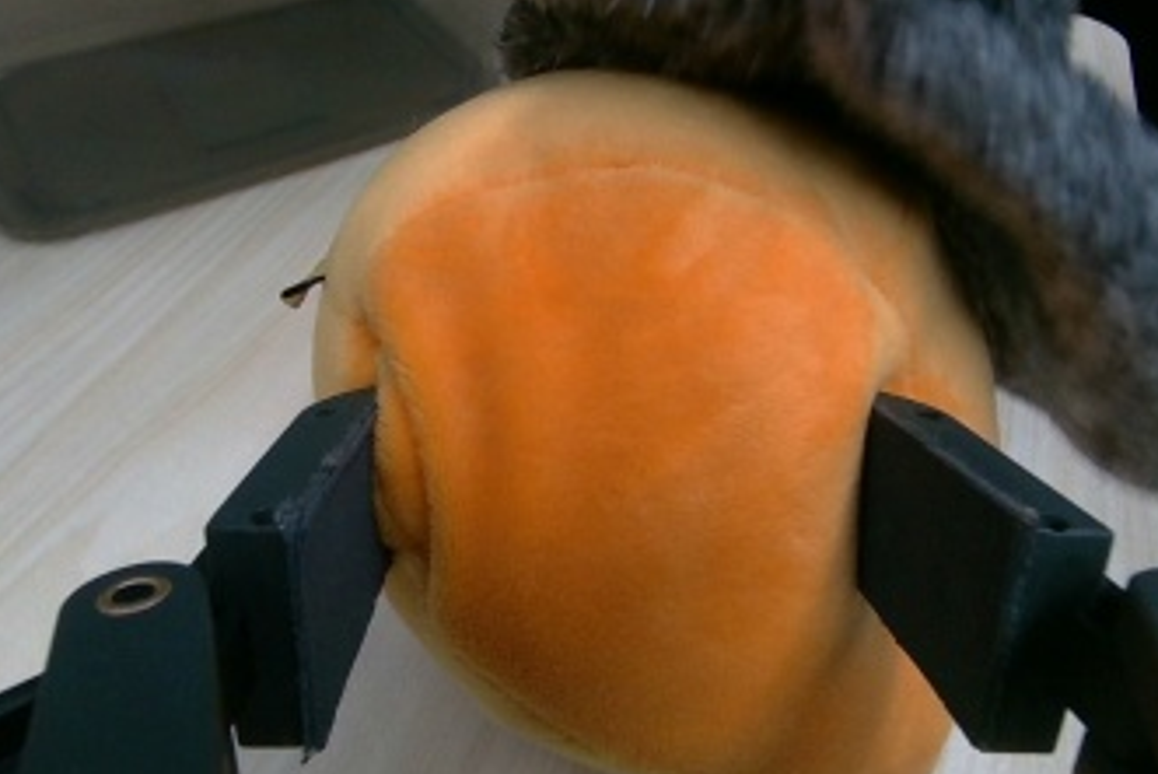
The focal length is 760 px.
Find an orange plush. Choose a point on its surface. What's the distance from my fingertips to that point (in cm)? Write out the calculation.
Where the fingertips would meet: at (618, 432), depth ≈ 11.2 cm
Orange plush: at (638, 292), depth ≈ 8.0 cm
Forward = object depth - fingertip depth = 8.0 - 11.2 = -3.2 cm
Right of the fingertips ≈ -0.1 cm
Down from the fingertips ≈ -1.7 cm
Straight-line distance = √(forward² + right² + down²) = √((-3.2)² + (-0.1)² + (-1.7)²) = 3.6 cm
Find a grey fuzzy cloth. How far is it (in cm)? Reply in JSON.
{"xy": [1124, 278], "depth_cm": 9.3}
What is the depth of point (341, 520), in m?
0.077
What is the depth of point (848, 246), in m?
0.083
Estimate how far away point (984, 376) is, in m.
0.097
